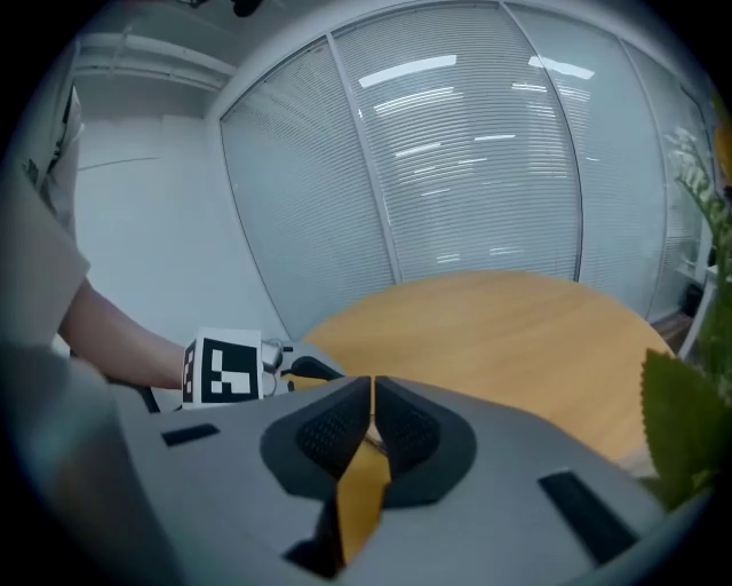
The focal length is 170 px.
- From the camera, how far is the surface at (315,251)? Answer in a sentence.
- I'd say 1019 millimeters.
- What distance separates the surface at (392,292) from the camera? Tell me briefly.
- Approximately 716 millimeters.
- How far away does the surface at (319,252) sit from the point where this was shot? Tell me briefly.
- 1016 millimeters.
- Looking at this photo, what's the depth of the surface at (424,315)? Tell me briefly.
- 493 millimeters from the camera.
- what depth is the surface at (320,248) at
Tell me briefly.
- Maybe 1004 millimeters.
